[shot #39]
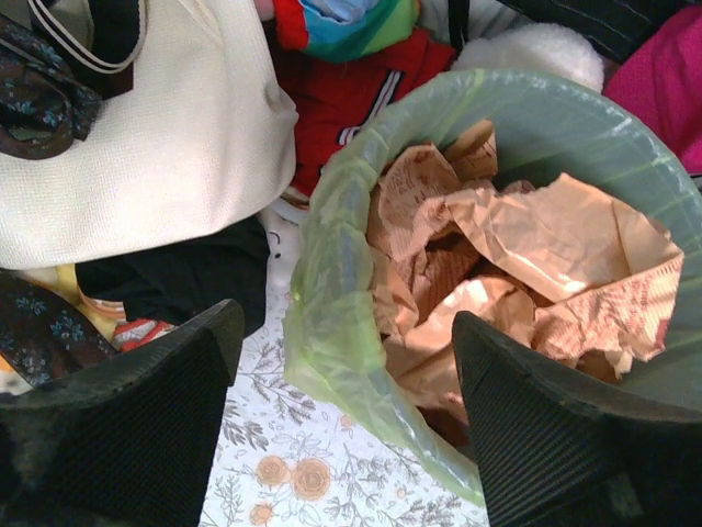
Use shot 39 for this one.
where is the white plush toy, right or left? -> right
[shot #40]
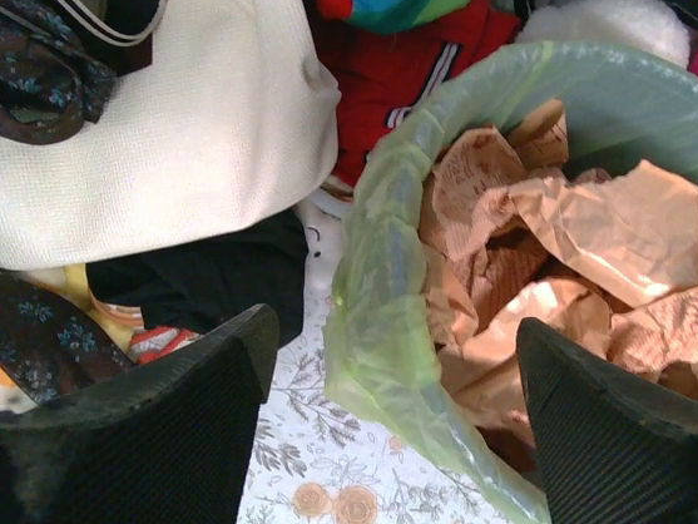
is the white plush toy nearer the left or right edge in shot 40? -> right
